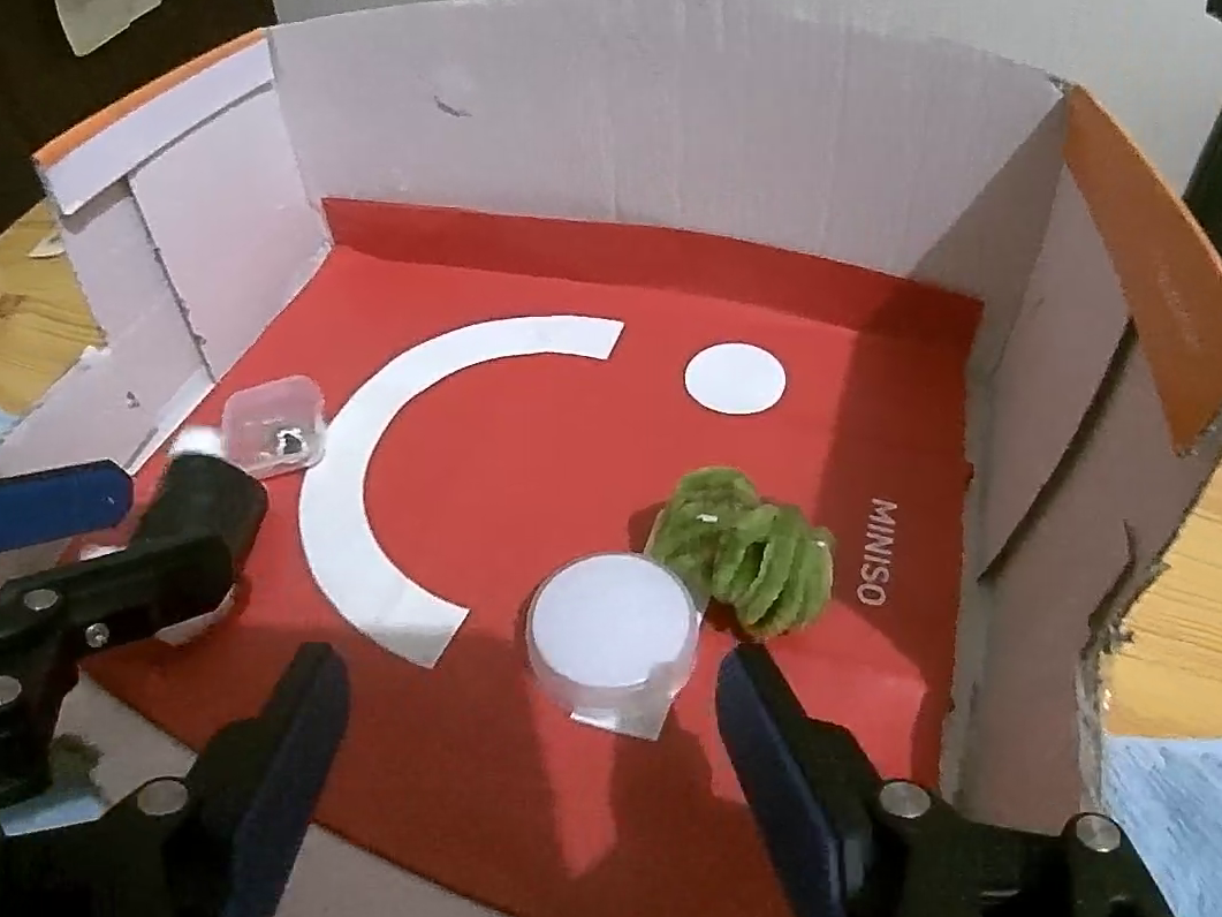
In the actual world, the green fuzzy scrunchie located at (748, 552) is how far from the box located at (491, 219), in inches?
6.5 in
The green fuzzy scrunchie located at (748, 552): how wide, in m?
0.026 m
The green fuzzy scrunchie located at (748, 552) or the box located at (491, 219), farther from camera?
the box
